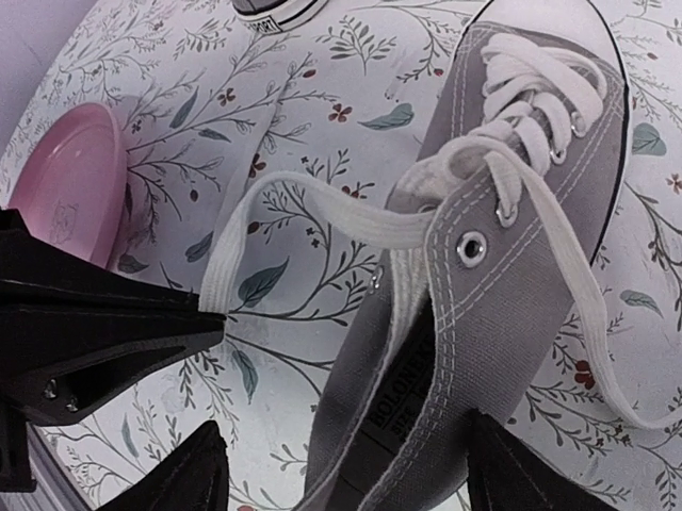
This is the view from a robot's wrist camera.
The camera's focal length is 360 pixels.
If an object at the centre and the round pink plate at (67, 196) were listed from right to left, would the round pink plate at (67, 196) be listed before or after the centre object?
After.
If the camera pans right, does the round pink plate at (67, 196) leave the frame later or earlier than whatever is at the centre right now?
Earlier.
